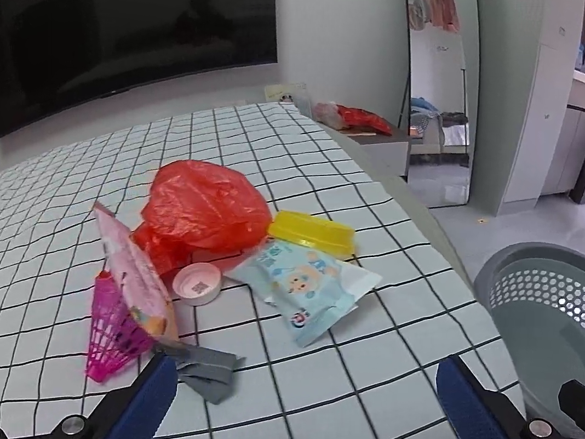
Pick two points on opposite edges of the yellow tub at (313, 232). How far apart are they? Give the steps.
Real size ≈ 6.8 cm
Edge pixels: (273, 219), (355, 246)
Size in the image = √((355 − 273)² + (246 − 219)²) = 86 px
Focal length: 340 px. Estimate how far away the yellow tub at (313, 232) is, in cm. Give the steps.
Distance from the camera = focal length × real size / size in the image = 340 × 6.8 / 86 = 26.9 cm
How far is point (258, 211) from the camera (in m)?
0.26
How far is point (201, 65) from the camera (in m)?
1.16
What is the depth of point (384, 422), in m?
0.18
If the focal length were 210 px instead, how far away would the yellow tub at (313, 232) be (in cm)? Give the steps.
Distance from the camera = focal length × real size / size in the image = 210 × 6.8 / 86 = 16.6 cm
